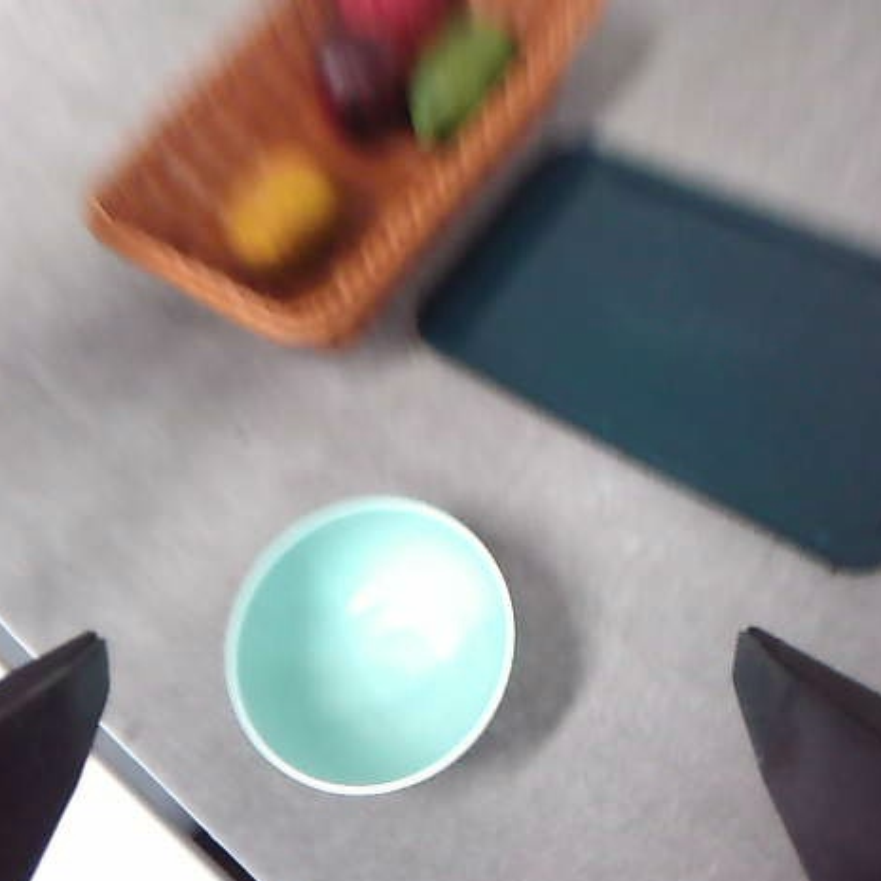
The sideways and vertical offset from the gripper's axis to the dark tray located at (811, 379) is 0.188 meters right and 0.045 meters down.
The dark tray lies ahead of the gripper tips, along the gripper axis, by 0.294 meters.
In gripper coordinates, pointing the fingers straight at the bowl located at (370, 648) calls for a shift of 0.024 meters left and 0.155 meters down.
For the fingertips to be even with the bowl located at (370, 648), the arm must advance 0.231 meters.
